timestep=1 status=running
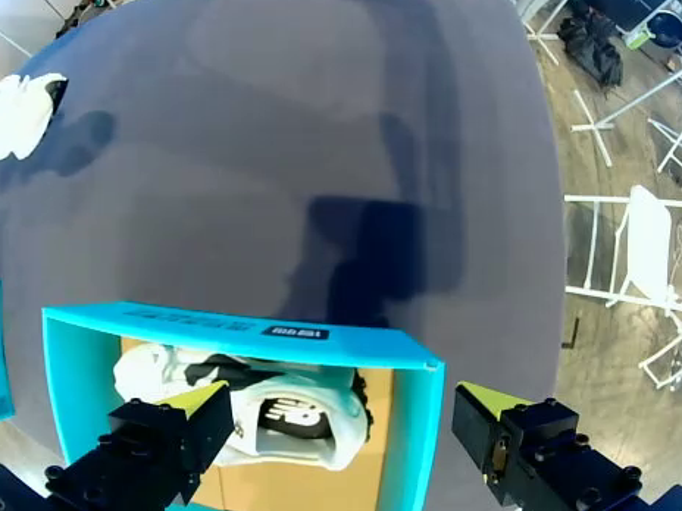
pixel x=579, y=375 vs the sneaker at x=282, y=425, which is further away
Pixel x=579, y=375
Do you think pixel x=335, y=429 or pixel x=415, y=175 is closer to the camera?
Pixel x=335, y=429
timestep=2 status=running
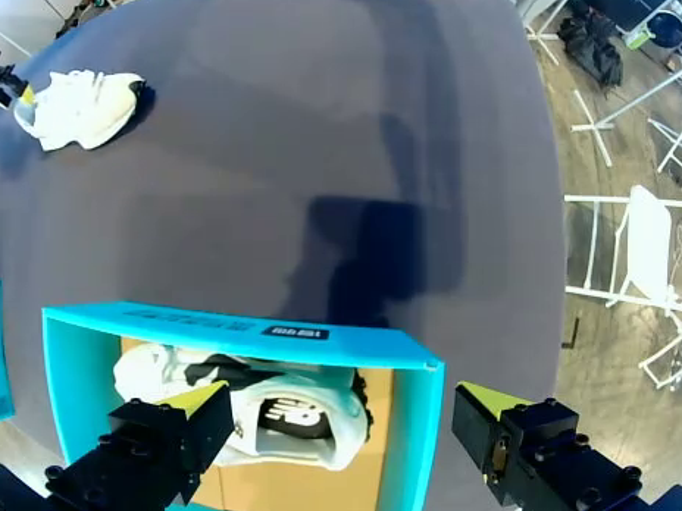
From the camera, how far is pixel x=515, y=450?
0.060 metres
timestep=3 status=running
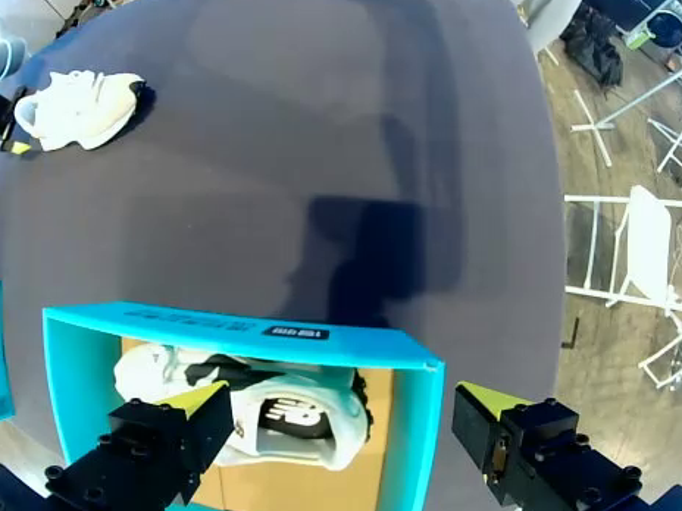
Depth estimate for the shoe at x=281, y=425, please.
0.277 metres
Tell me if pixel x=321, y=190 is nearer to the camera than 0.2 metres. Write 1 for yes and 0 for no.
0
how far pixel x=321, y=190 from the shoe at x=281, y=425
0.260 metres
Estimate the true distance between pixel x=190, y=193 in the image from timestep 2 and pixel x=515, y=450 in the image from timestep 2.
0.396 metres
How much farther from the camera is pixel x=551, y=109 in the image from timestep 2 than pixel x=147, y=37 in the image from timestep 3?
0.804 metres
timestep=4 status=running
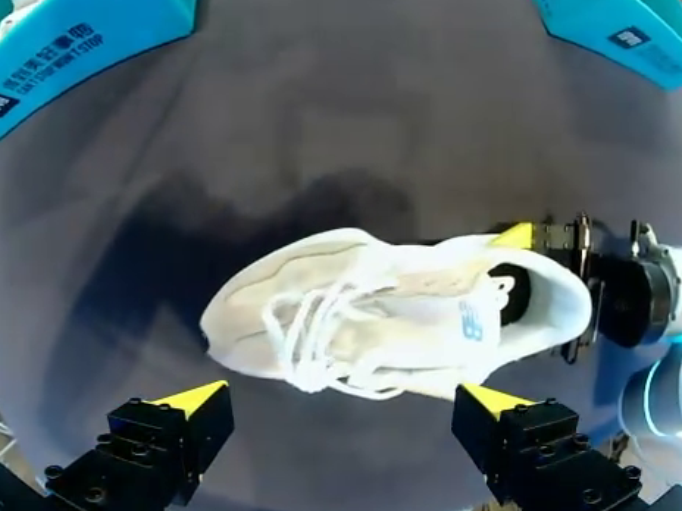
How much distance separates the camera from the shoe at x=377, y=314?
0.183 metres
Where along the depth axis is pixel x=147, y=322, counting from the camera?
0.258 metres
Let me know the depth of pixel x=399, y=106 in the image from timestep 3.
0.364 metres
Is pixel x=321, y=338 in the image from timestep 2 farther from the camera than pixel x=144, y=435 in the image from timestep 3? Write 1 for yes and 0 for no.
1
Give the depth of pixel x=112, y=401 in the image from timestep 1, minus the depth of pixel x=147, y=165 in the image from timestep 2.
-0.063 metres
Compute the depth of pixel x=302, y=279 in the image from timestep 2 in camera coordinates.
0.342 metres
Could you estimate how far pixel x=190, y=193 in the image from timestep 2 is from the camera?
0.352 metres
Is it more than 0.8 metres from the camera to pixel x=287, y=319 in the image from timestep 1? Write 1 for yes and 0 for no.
0
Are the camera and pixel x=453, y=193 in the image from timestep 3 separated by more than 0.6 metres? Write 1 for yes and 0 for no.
0
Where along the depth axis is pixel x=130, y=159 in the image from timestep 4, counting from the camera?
0.239 metres
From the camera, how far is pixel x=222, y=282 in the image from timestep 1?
0.341 metres
